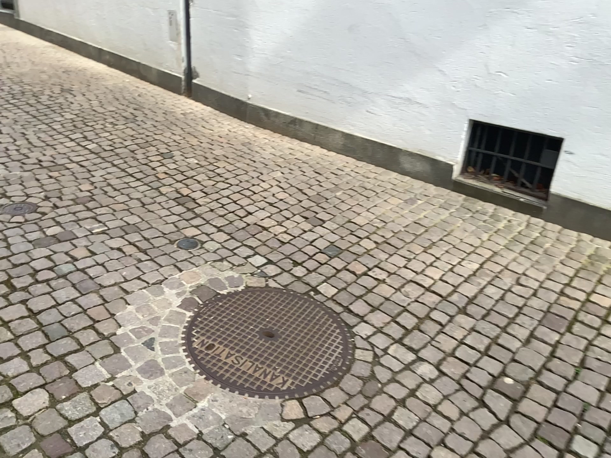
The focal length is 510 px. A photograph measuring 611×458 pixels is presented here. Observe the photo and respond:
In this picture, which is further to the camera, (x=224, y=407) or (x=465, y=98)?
(x=465, y=98)

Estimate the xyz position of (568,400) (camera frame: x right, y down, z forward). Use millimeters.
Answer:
(1043, 668, 1980)

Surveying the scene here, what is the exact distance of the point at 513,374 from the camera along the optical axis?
2.09 metres

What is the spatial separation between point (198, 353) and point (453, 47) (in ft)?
8.34

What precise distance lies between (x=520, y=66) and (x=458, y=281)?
4.69ft

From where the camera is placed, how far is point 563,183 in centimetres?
313

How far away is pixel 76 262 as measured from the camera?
2.49 meters

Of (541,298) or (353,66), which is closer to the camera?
(541,298)

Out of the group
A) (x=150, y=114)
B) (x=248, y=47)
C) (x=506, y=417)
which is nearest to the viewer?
(x=506, y=417)

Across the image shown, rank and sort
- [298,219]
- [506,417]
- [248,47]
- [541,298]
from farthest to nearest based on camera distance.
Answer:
[248,47]
[298,219]
[541,298]
[506,417]

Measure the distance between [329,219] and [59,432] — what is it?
77.0 inches

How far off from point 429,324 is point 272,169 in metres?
1.87

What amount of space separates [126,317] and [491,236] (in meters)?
2.11

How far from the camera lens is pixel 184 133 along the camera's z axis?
4.38 metres

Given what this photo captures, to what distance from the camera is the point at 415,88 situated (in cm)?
357

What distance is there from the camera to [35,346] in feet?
6.39

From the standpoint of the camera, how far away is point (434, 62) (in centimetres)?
343

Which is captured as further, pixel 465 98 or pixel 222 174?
pixel 222 174

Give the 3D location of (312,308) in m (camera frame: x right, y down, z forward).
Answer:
(0.06, 0.37, 2.42)

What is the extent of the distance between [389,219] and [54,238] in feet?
6.32

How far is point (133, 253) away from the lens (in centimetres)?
266

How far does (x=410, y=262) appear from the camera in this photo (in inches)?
110

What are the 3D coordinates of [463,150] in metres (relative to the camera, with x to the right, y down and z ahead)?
(1.11, -0.54, 3.48)
